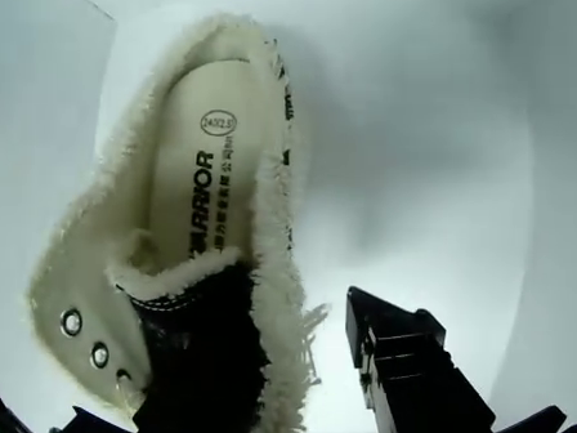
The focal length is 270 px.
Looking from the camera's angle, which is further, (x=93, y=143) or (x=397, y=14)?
(x=93, y=143)

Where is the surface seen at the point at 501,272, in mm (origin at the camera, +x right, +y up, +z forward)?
(136, -40, 134)

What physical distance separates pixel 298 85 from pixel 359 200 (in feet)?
0.22

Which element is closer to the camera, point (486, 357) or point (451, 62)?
point (451, 62)

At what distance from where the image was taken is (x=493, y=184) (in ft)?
0.42

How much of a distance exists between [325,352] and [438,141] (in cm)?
13.7

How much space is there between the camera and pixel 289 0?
12.4cm

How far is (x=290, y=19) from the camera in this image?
0.13 m

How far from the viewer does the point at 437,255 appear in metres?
0.14

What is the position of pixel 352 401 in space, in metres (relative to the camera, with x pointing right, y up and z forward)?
(0.040, -0.127, 0.151)

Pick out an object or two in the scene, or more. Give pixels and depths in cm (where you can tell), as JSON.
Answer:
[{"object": "cream insole", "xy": [202, 186]}, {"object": "white box", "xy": [433, 70], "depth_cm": 12.3}]

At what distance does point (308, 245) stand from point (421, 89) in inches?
4.18

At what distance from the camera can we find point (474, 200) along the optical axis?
130mm

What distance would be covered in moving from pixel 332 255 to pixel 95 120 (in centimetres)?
17.4

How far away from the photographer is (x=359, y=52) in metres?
0.13

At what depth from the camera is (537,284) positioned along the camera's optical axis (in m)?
0.13

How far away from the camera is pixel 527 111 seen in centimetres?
12.0
